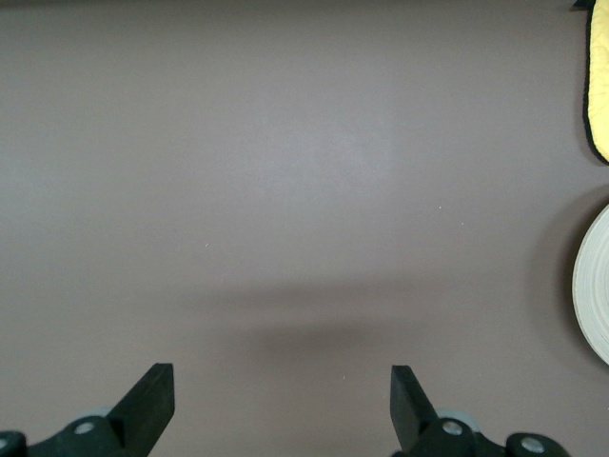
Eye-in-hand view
Find the depth of the table at pixel (282, 401).
[A] 183 cm [B] 99 cm [C] 54 cm
[C] 54 cm
Report the depth value at pixel (587, 371).
[A] 31 cm [B] 52 cm [C] 90 cm [D] 18 cm
[B] 52 cm
distance camera pixel (218, 391)
[A] 509 cm [B] 54 cm [C] 241 cm [D] 114 cm
[B] 54 cm
I'd like the distance from the camera to pixel (125, 212).
[A] 104 cm [B] 53 cm
[B] 53 cm
Give the 3D distance separating the table at pixel (282, 401) and pixel (50, 370).
[A] 66 cm [B] 35 cm
[B] 35 cm
How far away does pixel (426, 64) sit from the point where this was shot?
[A] 110 cm [B] 51 cm
[B] 51 cm
Judging from the image, how far is pixel (404, 240) from pixel (426, 64)?
[A] 248 cm [B] 25 cm [C] 115 cm [D] 53 cm
[B] 25 cm
What is the true 3D distance from pixel (315, 392) to pixel (587, 371)?
[A] 39 cm [B] 77 cm
[A] 39 cm
